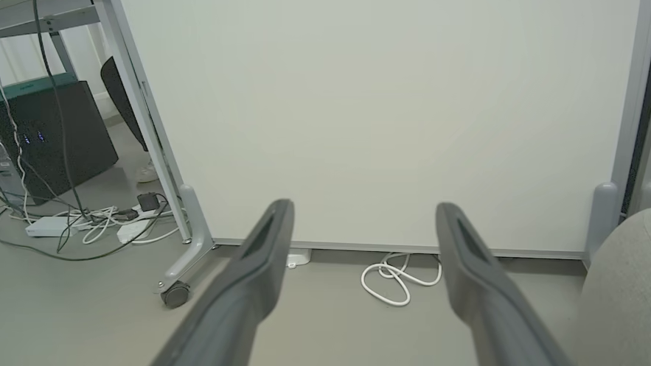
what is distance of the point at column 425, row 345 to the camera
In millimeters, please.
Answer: 663 millimeters
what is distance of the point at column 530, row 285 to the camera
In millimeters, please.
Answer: 740 millimeters
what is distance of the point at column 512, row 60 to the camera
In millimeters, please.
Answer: 588 millimeters
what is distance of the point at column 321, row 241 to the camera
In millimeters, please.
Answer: 907 millimeters
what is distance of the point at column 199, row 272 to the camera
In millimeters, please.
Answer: 1027 millimeters
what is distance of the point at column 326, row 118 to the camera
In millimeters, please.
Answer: 754 millimeters
